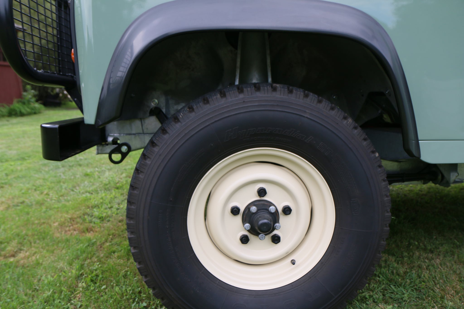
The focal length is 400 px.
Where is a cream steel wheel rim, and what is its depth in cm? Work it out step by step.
Position in the image: (242, 192)
Opposite edges: (192, 247), (329, 189)
Apparent span = √((329 - 192)² + (247 - 189)²) = 149 px
Real span ≈ 44.7 cm
Depth = focal length · real span / apparent span = 400 · 44.7 / 149 = 120.0 cm
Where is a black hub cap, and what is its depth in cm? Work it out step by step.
Position in the image: (261, 217)
Opposite edges: (249, 203), (272, 232)
Apparent span = √((272 - 249)² + (232 - 203)²) = 37 px
Real span ≈ 10.7 cm
Depth = focal length · real span / apparent span = 400 · 10.7 / 37 = 115.7 cm
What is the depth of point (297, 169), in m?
1.191
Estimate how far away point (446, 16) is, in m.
1.125
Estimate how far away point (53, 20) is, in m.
1.318
